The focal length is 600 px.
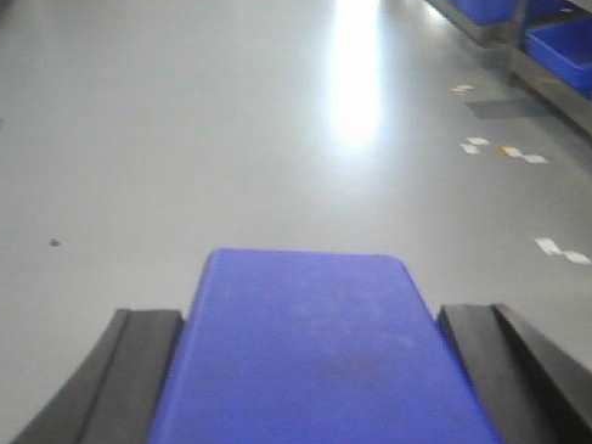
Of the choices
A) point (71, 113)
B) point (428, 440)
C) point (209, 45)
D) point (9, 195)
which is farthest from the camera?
point (209, 45)

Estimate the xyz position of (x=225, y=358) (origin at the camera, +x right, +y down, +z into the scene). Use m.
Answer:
(-0.010, 0.020, 0.091)

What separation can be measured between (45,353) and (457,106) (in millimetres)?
1804

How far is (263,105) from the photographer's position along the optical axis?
2.323 m

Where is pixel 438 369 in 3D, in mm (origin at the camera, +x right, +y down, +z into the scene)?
(21, 22, 91)

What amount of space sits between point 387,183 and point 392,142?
9.79 inches

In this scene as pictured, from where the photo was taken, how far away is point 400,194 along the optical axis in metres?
1.991

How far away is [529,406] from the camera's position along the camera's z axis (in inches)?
3.57

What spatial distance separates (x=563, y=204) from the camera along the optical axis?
191.1 centimetres

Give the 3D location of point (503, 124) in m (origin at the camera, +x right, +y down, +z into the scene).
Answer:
(0.806, -0.378, 2.313)

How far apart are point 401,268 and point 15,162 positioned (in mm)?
2005

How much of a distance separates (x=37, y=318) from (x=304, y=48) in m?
1.868

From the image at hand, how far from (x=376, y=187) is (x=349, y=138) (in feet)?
1.036

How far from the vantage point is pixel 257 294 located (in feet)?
0.350

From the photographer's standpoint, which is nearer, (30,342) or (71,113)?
(30,342)

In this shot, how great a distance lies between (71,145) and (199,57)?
957 mm

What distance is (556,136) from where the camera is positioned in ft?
7.277

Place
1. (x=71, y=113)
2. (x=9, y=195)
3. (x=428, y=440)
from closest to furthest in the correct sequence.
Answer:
(x=428, y=440) → (x=9, y=195) → (x=71, y=113)

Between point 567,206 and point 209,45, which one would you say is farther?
point 209,45

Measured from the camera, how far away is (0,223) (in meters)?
1.729

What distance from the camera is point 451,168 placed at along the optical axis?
6.889ft

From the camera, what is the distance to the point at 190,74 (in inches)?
102.81

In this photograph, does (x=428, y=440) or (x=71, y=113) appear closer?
(x=428, y=440)
